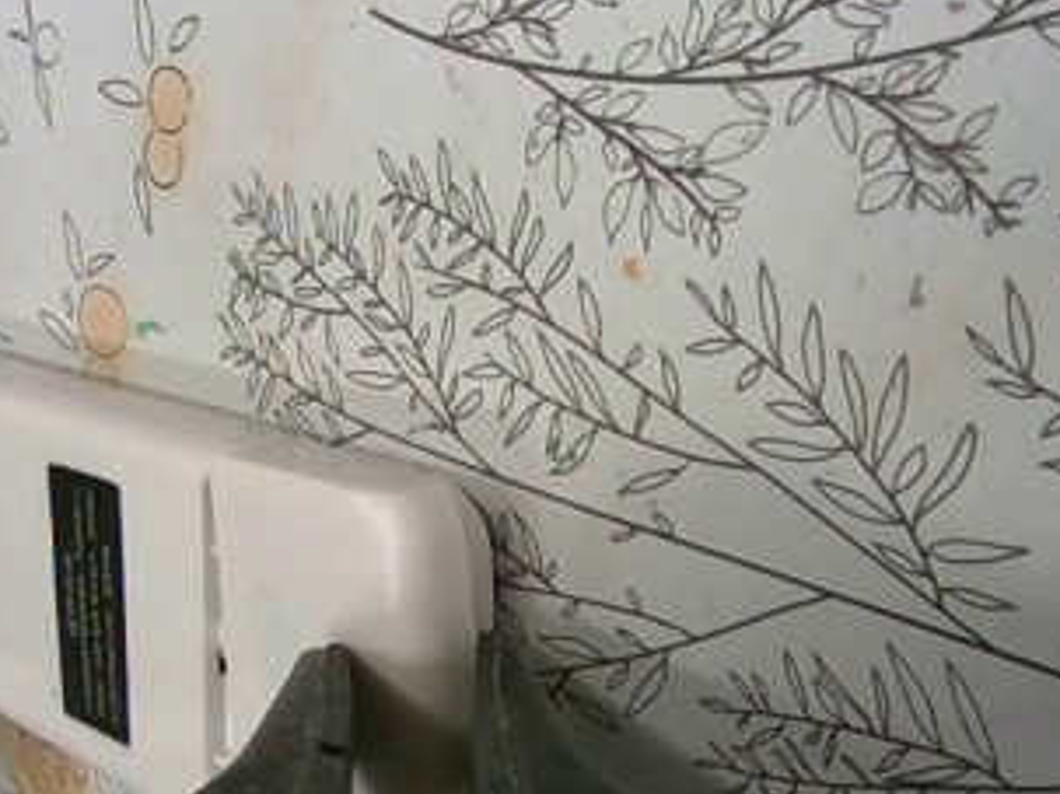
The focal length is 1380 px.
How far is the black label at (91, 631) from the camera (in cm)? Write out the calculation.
True size ≈ 3.6 cm
Edges: (84, 475), (96, 727)
Size in the image = √((96 - 84)² + (727 - 475)²) = 252 px
Depth = focal length × true size / size in the image = 1380 × 3.6 / 252 = 19.7 cm
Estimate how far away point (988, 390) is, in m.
0.114
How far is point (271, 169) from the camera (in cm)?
17.2
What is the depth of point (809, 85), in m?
0.120
